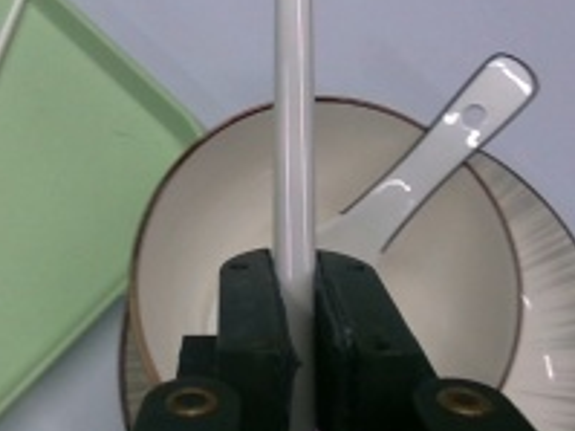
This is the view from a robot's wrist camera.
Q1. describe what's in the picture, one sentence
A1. A black gripper holds a pale rod above a cream bowl with a brown rim and a white spoon in it, next to a green tray on a light surface.

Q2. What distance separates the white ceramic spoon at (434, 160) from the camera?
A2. The depth is 19.4 centimetres.

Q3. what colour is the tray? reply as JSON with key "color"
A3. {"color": "green"}

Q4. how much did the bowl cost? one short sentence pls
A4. I can't tell the bowl's price from a photo.

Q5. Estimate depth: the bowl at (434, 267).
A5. Estimated at 21.3 centimetres.

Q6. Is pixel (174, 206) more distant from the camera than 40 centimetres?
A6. No

